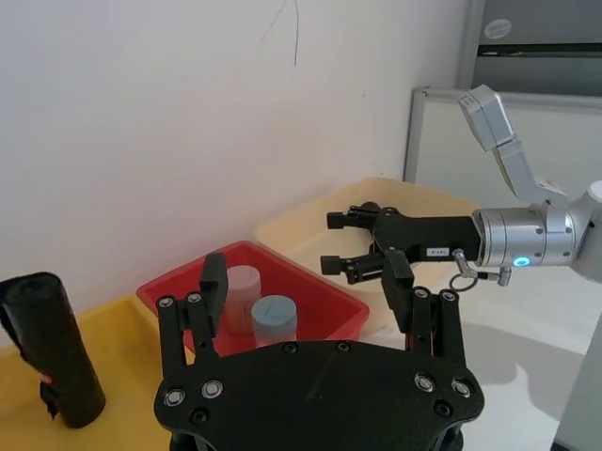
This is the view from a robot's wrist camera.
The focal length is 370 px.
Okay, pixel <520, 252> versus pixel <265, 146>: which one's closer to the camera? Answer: pixel <520, 252>
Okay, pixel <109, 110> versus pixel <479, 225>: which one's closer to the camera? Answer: pixel <479, 225>
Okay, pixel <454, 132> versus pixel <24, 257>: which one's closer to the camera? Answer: pixel <24, 257>
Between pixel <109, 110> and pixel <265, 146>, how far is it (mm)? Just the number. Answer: 265
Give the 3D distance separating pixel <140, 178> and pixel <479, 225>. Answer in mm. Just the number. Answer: 402
